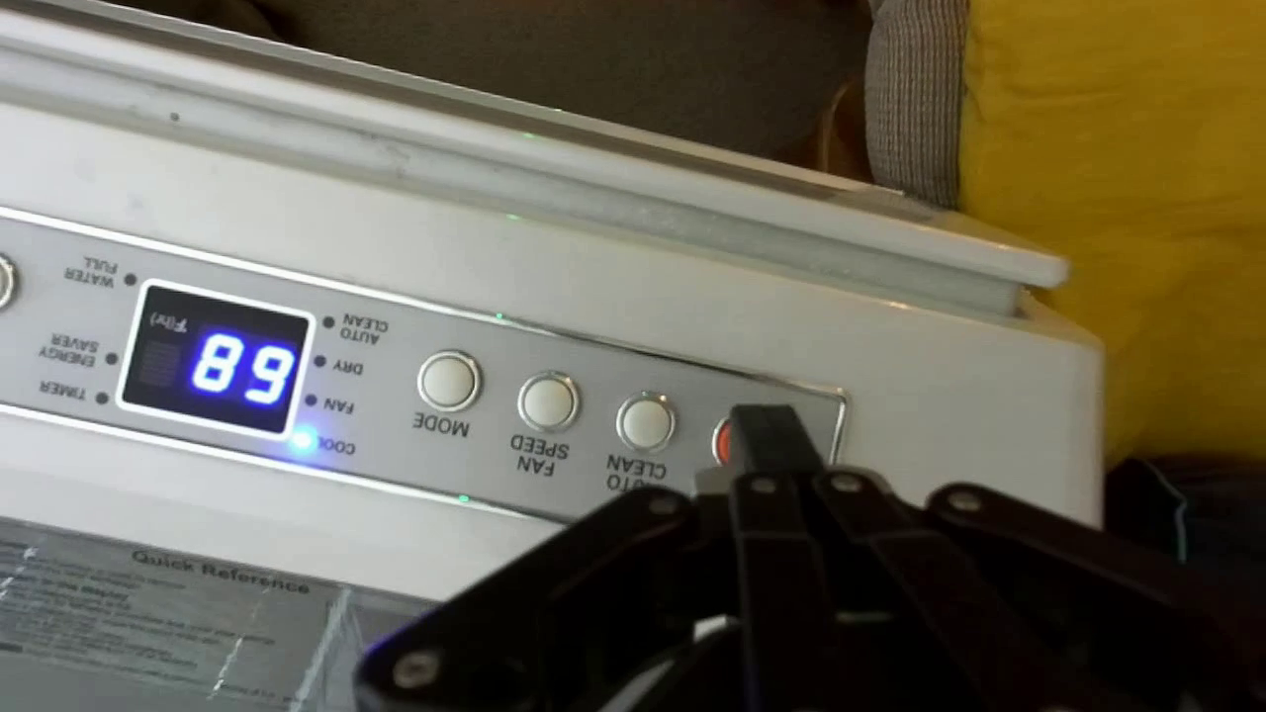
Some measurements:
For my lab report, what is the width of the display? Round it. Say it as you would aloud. Four centimetres
